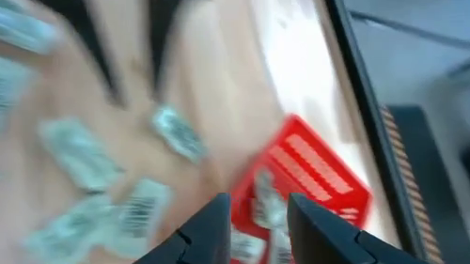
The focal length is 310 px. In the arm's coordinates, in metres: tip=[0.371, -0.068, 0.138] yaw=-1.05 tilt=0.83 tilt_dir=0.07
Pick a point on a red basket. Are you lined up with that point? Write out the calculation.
Red basket: at (298, 158)
Where the gripper would land if lowered vertically: (167, 244)
Gap right in the image ≈ 0.111 m
Gap up in the image ≈ 0.081 m
Image right, in the arm's axes = (cos(yaw), sin(yaw)) = (cos(-1.05), sin(-1.05)) = (0.498, -0.867)
Image up, in the arm's axes = (-sin(yaw), cos(yaw)) = (0.867, 0.498)
Move = gap right * image right + gap up * image up = 0.111 * (0.498, -0.867) + 0.081 * (0.867, 0.498) = (0.126, -0.056) m
Goal = tip + move = (0.371, -0.068) + (0.126, -0.056) = (0.497, -0.124) m
Length of the move = sqrt(0.126^2 + (-0.056)^2) = 0.138 m
Lined up (within 0.02 m)? 0.138 >= 0.02, so no
